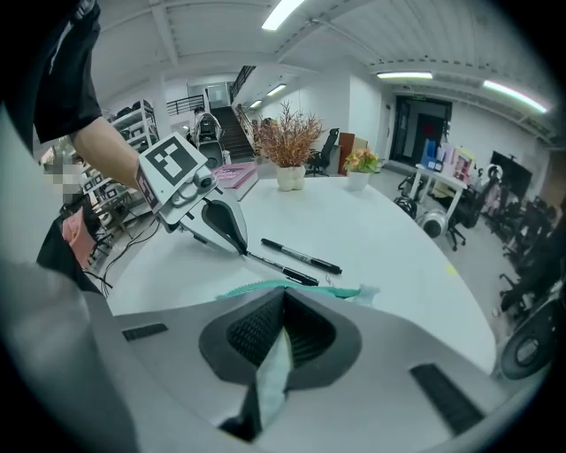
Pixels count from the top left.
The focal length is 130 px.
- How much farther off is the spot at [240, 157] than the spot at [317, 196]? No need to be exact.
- 4.16 meters.
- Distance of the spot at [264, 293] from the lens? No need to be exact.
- 0.09 meters.
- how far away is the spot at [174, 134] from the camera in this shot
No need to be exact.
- 0.13 meters.
